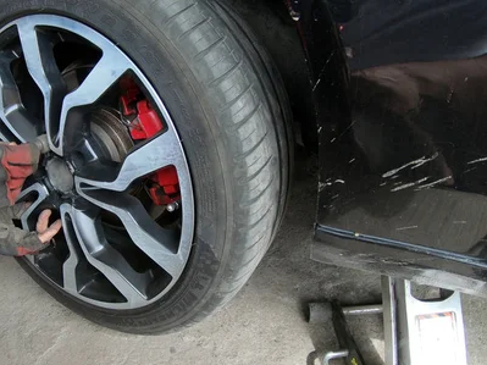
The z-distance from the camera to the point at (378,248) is 1.1 m.
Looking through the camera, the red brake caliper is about 1.3 m away.
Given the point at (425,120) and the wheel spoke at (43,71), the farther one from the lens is the wheel spoke at (43,71).
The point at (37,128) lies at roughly 1.4 m from the camera.
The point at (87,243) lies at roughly 1.4 m from the camera.
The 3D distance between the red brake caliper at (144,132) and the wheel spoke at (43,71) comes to 0.2 m.
